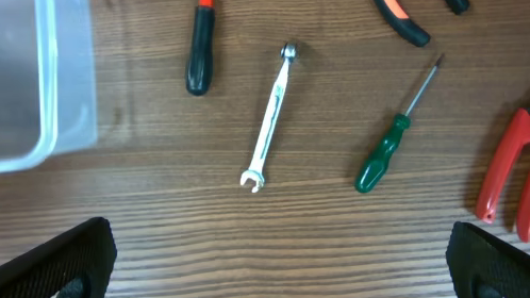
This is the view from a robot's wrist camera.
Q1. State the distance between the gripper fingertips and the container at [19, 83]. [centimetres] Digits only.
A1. 32.8

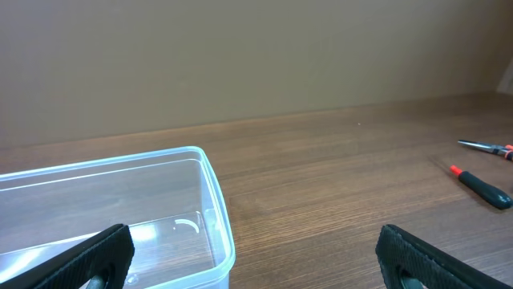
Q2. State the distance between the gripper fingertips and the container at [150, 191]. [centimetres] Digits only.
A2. 26.6

